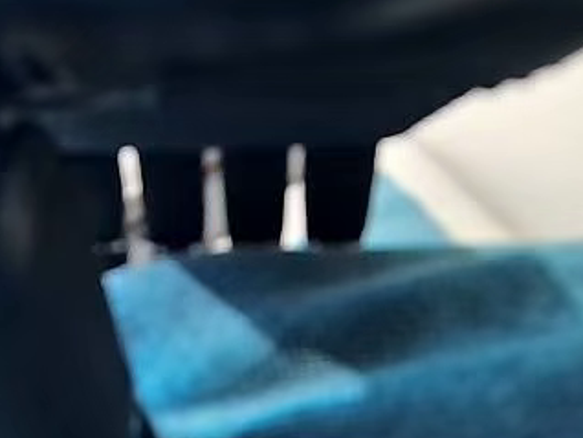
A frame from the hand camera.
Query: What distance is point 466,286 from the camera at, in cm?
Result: From the viewpoint of this photo, point 466,286 is 9.4 cm away.
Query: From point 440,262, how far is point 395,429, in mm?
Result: A straight line from point 440,262 to point 395,429 would be 29 mm long.
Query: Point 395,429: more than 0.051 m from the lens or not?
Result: Yep.
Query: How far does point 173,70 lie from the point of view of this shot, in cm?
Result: The range from the camera to point 173,70 is 5.6 cm.
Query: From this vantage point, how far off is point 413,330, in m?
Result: From the viewpoint of this photo, point 413,330 is 0.091 m away.
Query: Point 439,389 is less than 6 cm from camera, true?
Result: Nope.
